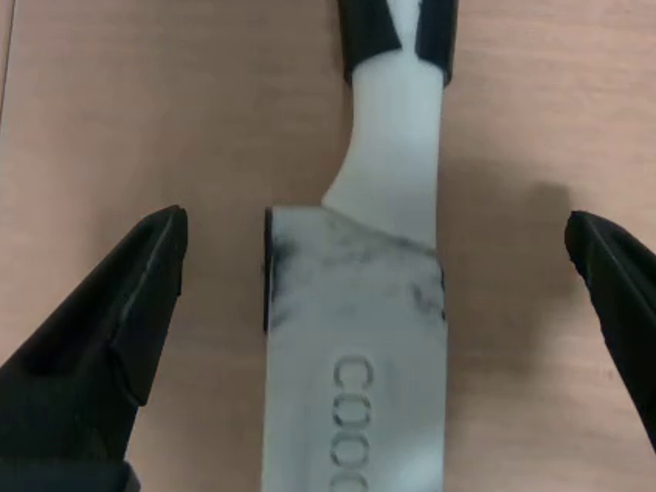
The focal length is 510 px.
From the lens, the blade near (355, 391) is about 12.2 cm away.
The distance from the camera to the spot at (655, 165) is 14.6 cm.
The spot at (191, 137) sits 14.3 cm from the camera.
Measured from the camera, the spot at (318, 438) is 12.2 cm away.
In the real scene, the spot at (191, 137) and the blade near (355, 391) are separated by 8.2 cm, point to point.
